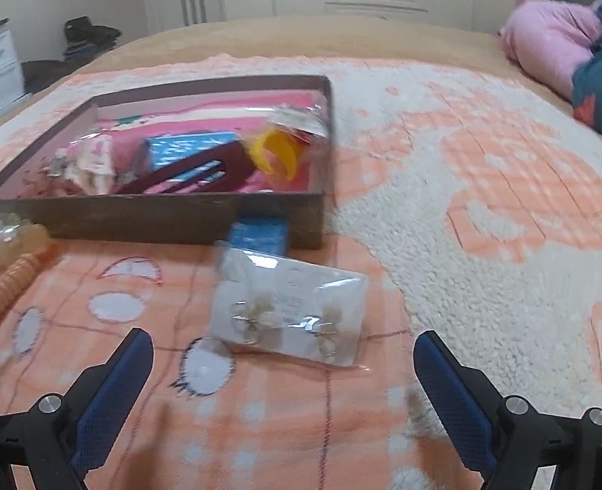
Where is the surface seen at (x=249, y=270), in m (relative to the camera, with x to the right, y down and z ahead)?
(-0.022, 0.011, 0.142)

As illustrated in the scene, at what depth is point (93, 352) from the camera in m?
0.135

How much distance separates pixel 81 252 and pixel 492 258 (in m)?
0.258

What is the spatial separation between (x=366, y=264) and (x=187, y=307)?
3.77 inches

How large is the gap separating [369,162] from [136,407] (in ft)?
0.745

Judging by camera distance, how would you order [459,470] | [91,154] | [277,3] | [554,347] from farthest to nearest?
[277,3]
[91,154]
[554,347]
[459,470]

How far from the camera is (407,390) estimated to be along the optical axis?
12.1 centimetres

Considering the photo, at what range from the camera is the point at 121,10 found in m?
2.114

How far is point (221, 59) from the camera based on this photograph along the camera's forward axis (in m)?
0.522

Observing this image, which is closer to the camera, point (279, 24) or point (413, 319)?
point (413, 319)

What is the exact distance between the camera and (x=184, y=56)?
25.78 inches

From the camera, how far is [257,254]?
0.143 metres

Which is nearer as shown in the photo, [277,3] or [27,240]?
[27,240]

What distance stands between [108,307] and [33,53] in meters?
2.349

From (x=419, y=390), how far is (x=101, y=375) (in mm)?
115

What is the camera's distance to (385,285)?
16.5cm

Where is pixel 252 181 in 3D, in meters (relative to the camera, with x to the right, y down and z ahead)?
(-0.035, -0.046, 0.238)

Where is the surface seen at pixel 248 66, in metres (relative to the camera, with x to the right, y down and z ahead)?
(-0.080, -0.283, 0.477)

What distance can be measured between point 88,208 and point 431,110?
34.5 cm

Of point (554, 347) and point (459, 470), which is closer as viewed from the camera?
point (459, 470)

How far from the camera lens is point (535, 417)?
5.8 cm

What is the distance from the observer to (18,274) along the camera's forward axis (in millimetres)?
157

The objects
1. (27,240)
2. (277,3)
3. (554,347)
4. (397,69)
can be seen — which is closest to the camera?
(554,347)
